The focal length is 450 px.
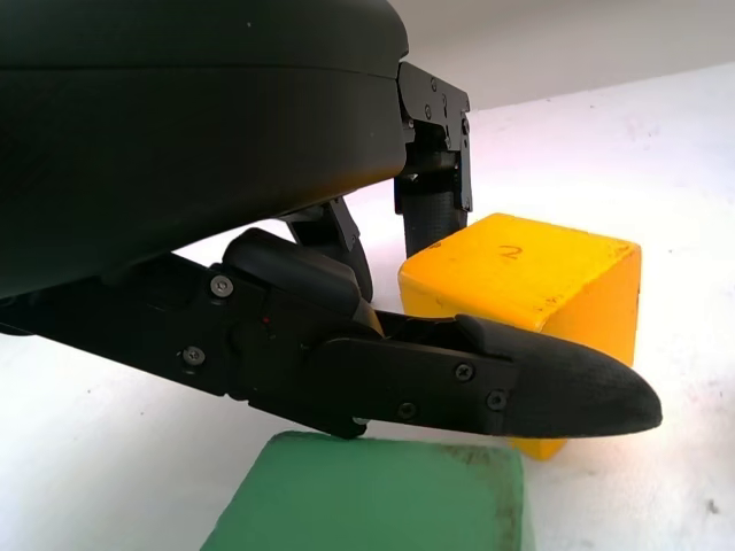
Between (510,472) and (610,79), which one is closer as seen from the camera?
(510,472)

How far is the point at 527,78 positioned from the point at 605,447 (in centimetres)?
45.7

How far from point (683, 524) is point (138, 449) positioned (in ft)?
0.605

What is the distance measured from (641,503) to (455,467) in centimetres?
7.2

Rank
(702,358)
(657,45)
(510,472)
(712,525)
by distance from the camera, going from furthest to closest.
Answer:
1. (657,45)
2. (702,358)
3. (712,525)
4. (510,472)

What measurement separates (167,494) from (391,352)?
12.4 cm

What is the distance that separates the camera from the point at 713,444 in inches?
4.89

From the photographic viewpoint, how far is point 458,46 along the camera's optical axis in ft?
1.640

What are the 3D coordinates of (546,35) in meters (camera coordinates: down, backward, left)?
(-0.244, -0.461, -0.185)

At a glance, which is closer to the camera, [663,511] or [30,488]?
[663,511]

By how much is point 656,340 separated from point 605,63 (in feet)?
1.311

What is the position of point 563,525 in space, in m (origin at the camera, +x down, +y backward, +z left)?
(0.066, -0.116, -0.051)

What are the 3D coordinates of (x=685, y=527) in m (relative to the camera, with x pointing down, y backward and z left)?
(0.063, -0.109, -0.078)

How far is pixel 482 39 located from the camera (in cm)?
48.6

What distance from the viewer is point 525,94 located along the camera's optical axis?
0.500m

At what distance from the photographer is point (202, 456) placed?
0.167 meters

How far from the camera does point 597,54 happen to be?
45.2cm

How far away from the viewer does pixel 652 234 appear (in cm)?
21.3

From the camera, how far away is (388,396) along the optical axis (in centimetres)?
8.2

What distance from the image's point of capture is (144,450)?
0.179 metres

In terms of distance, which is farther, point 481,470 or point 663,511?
point 663,511

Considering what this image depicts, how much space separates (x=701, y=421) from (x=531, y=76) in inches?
17.62

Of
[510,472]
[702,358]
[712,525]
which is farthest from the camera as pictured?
[702,358]
